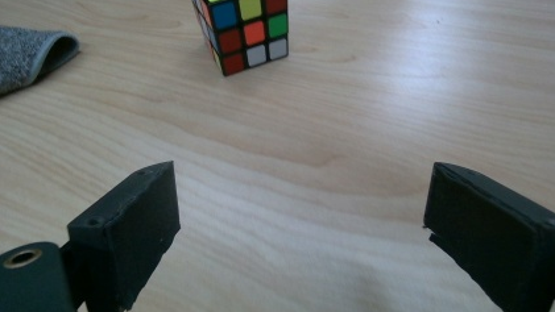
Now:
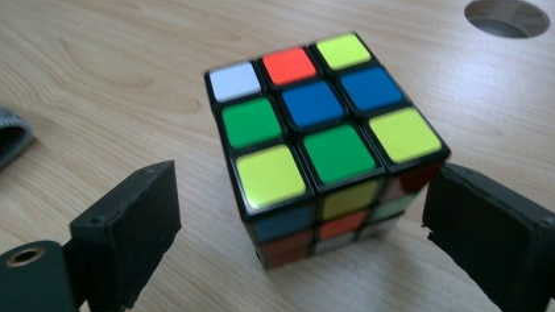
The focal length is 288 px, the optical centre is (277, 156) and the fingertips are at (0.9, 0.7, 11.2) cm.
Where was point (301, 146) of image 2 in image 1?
out of view
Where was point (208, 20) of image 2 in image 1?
out of view
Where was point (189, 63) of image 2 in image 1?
[169, 6]
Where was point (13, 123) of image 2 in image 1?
[65, 34]
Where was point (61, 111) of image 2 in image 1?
[90, 35]
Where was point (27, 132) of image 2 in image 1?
[74, 41]
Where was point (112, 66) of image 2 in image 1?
[118, 12]
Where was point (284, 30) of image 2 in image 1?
out of view
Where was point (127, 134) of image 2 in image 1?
[138, 40]
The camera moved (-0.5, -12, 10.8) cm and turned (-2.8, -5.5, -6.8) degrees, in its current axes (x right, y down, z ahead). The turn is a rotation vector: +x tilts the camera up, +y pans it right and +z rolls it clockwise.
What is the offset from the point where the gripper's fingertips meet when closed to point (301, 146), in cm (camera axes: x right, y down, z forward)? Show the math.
Same point in image 1: out of view, so can't triangulate
Estimated depth ~ 7.9 cm
Right of the camera = (x - centre x) * depth / focal length = (301 - 277) * 7.9 / 288 = 0.7 cm
Down from the camera = (y - centre y) * depth / focal length = (146 - 156) * 7.9 / 288 = -0.3 cm
From the fingertips = (right, down, depth) - fingertips = (0.7, -0.3, 7.9) - (0.9, 0.7, 11.2) = (-0.2, -1.0, -3.3) cm
Between the fingers? no
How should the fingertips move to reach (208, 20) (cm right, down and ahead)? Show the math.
Same point in image 1: out of view, so can't triangulate
Estimated depth ~ 21.3 cm
Right of the camera = (x - centre x) * depth / focal length = (208 - 277) * 21.3 / 288 = -5.1 cm
Down from the camera = (y - centre y) * depth / focal length = (20 - 156) * 21.3 / 288 = -10.1 cm
From the fingertips = (right, down, depth) - fingertips = (-5.1, -10.1, 21.3) - (0.9, 0.7, 11.2) = (-6.0, -10.8, 10.1) cm
Between the fingers? no
